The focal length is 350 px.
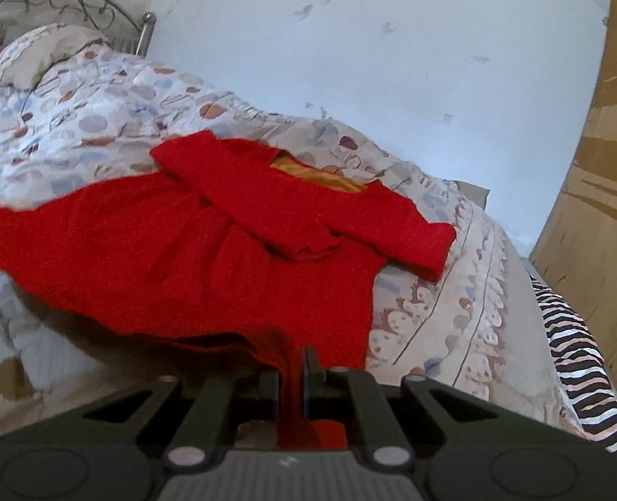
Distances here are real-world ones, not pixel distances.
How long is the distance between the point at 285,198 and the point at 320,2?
145.6cm

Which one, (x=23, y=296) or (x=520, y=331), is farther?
(x=520, y=331)

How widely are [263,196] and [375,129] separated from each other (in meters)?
1.215

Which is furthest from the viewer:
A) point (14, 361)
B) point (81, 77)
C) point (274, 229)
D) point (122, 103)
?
point (81, 77)

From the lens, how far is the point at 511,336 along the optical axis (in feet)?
1.274

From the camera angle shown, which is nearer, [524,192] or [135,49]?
[524,192]

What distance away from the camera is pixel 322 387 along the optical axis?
3.71 inches

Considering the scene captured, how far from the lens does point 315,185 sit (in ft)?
1.758

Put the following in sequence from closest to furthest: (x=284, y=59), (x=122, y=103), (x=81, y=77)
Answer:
(x=122, y=103)
(x=81, y=77)
(x=284, y=59)

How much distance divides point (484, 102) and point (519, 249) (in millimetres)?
678

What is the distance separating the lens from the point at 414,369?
0.844ft

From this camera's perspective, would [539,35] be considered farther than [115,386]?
Yes

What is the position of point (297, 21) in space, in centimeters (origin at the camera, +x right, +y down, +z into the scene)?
(-3.7, -109.9, 140.7)

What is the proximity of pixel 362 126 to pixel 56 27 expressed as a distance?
51.55 inches

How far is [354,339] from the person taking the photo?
257mm

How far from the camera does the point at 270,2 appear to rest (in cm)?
140.5

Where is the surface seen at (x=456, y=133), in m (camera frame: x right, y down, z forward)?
(0.646, -0.514, 1.365)

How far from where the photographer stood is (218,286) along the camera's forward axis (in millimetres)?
266

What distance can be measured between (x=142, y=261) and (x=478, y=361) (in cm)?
31.8

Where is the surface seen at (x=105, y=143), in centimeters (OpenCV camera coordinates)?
(-35.4, -19.6, 51.9)

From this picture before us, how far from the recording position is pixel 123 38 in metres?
1.477

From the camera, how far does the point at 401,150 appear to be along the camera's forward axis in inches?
57.62

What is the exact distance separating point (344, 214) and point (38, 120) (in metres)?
0.753
